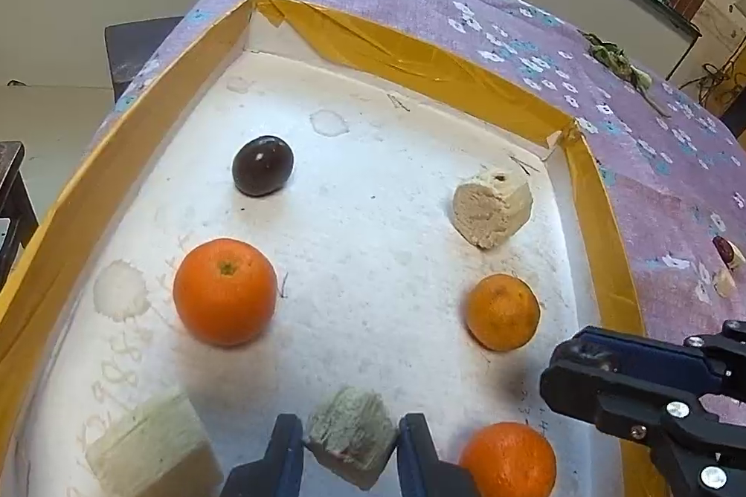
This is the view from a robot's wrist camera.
The dark fruit near (262, 167) appears at a camera distance of 179 mm.
To grasp the dark fruit near (262, 167), the gripper must open about 27 mm.
